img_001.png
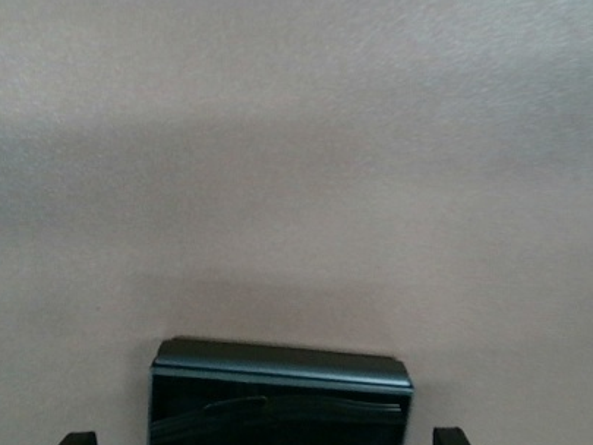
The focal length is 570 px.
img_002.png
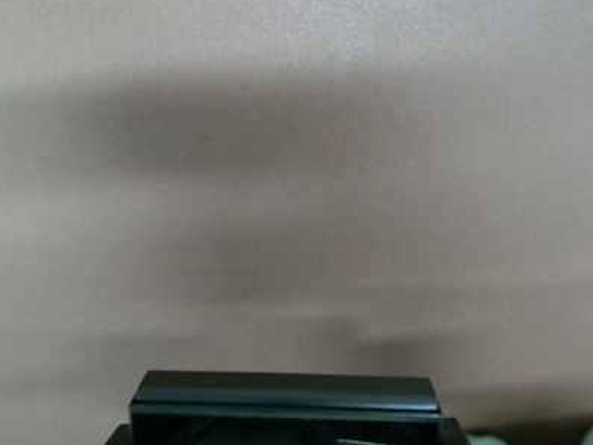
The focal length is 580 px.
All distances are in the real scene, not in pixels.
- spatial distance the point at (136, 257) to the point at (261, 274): 4.2 cm
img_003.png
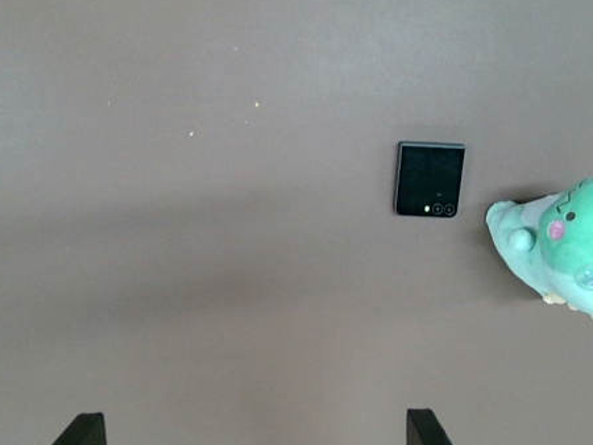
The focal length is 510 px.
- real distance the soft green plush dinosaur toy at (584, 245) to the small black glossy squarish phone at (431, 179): 18.4 cm
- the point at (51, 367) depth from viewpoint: 64.0 cm
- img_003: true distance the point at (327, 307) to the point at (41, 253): 35.2 cm
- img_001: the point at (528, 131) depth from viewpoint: 15.4 cm
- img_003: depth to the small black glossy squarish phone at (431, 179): 57.5 cm
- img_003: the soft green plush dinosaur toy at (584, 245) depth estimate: 43.1 cm
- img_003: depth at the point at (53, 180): 59.0 cm
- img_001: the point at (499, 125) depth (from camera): 15.4 cm
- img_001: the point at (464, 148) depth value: 15.5 cm
